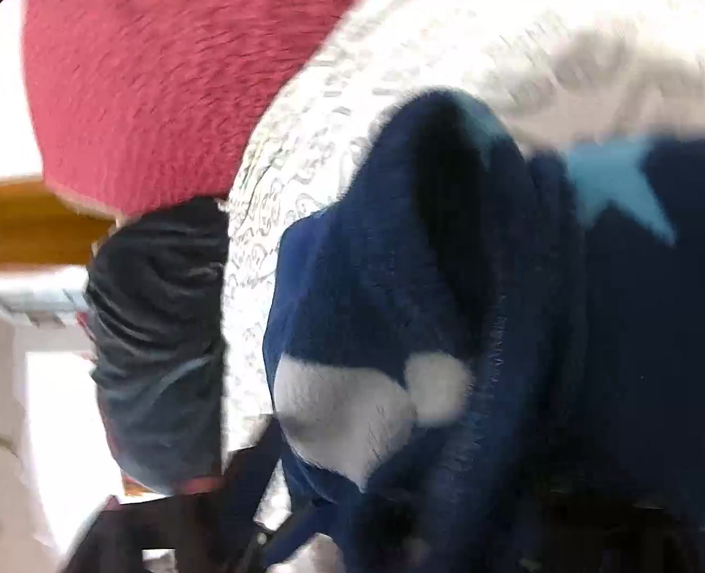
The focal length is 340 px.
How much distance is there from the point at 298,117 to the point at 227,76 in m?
0.10

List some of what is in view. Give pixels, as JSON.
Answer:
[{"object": "pants", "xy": [485, 330]}]

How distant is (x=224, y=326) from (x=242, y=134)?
321 millimetres

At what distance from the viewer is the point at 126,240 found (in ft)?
1.83

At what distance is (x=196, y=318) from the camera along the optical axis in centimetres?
54.0

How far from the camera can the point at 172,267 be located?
55.1 cm

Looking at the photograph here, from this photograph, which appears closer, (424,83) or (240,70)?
(424,83)

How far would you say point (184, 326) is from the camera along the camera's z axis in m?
0.53

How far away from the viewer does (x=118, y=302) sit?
0.53m

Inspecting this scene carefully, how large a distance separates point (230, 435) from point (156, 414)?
6.07 inches

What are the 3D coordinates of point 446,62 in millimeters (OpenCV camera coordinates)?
(53, -140, 164)

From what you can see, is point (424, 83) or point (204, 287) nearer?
point (424, 83)

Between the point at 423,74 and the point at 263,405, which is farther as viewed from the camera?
the point at 263,405

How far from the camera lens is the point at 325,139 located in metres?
0.29

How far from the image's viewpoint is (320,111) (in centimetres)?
29.6

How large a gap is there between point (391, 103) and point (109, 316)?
2.043ft

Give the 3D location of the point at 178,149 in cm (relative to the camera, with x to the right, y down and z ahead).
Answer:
(-25.8, -21.0, 41.6)

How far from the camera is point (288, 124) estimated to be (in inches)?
14.12
